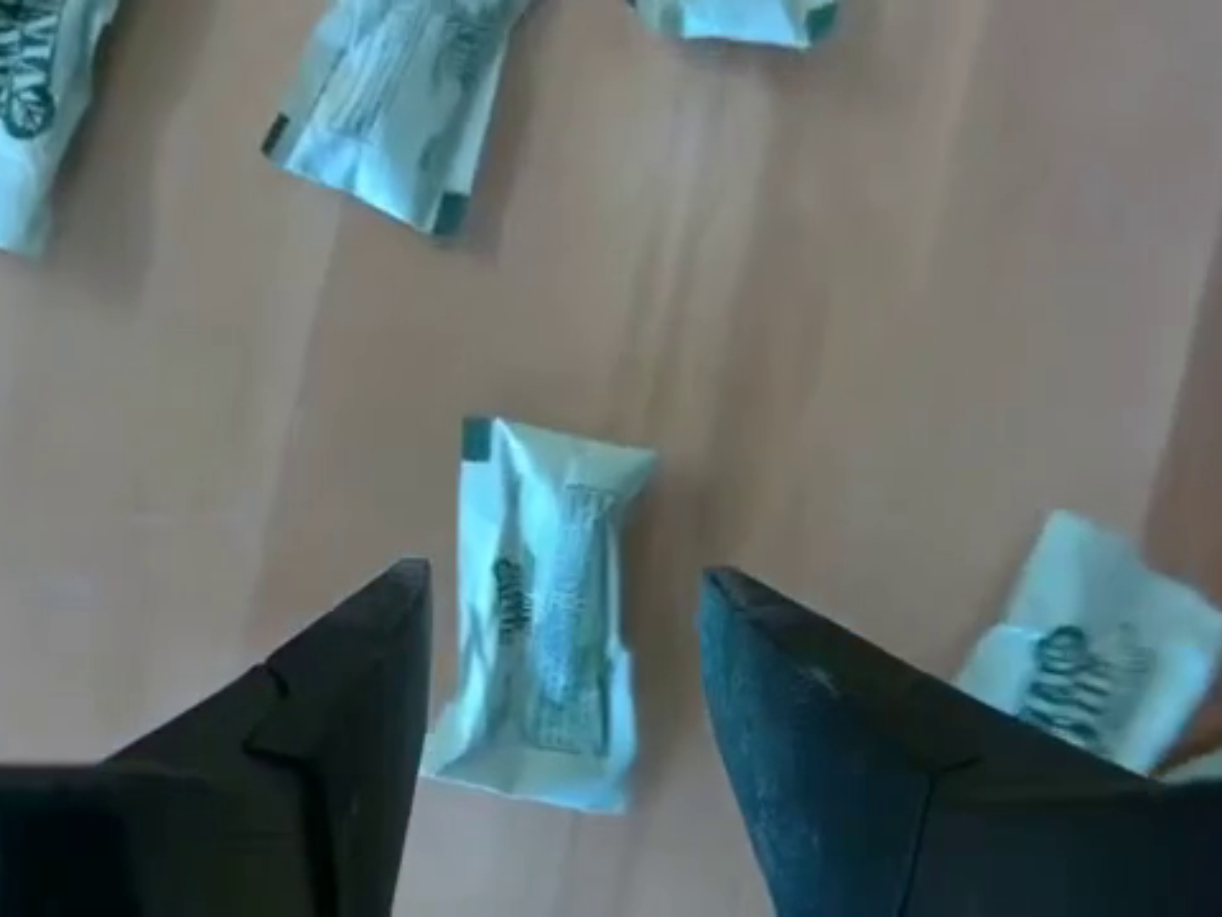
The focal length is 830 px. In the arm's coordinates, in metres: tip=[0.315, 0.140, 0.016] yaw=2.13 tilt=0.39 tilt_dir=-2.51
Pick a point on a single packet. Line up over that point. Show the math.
Single packet: pixel (551, 612)
Going straight down, the gripper lands at: (572, 596)
Error right in the picture ≈ -0.003 m
Error up in the picture ≈ -0.003 m
Picture right, in the arm's axes = (cos(yaw), sin(yaw)) = (cos(2.13), sin(2.13)) = (-0.531, 0.848)
Picture up, in the arm's axes = (-sin(yaw), cos(yaw)) = (-0.848, -0.531)
Move = error right · picture right + error up · picture up = -0.003 · (-0.531, 0.848) + (-0.003) · (-0.848, -0.531) = (0.004, -0.001) m
Target = tip + move = (0.315, 0.140) + (0.004, -0.001) = (0.319, 0.139) m
Distance to move = √(0.004² + (-0.001)²) = 0.004 m
Lined up before moving (within 0.02 m)? 0.004 < 0.02, so yes
